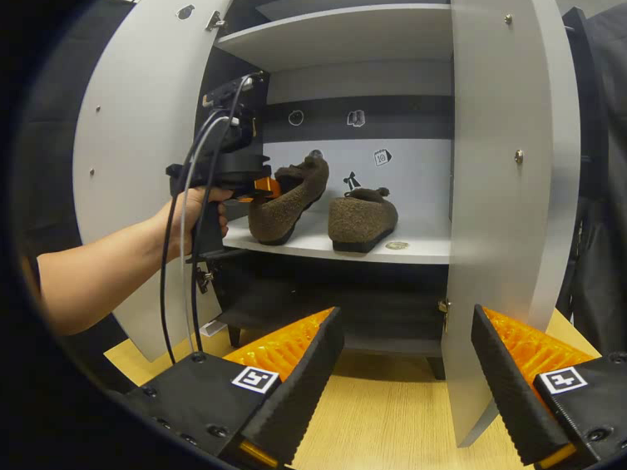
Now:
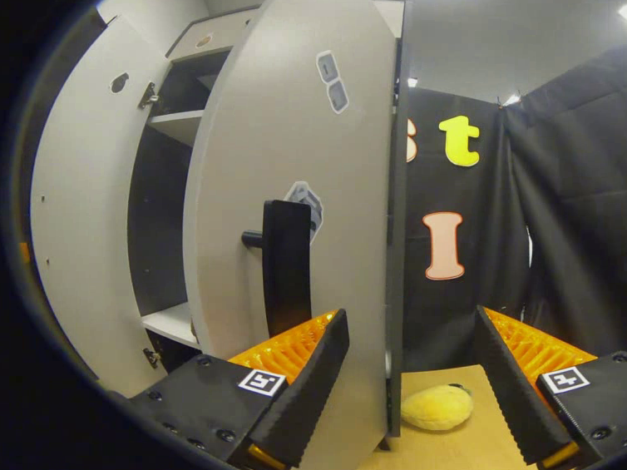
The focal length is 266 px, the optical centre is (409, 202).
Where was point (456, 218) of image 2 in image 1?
hidden
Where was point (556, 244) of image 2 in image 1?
[615, 163]
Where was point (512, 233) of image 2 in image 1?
hidden
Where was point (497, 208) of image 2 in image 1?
hidden
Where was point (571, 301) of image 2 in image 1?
out of view
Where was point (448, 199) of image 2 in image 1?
hidden
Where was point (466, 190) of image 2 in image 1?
hidden
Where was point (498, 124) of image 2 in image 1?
hidden
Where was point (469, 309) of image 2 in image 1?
hidden
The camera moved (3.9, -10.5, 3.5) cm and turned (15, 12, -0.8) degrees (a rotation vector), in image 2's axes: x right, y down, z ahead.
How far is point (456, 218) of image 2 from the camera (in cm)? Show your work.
Same point in image 1: hidden, so can't triangulate
Depth by eye ≈ 111.0 cm
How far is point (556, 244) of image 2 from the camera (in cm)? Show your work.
Same point in image 1: (615, 163)
Lens distortion: too large to triangulate
Depth by eye ≈ 86.6 cm
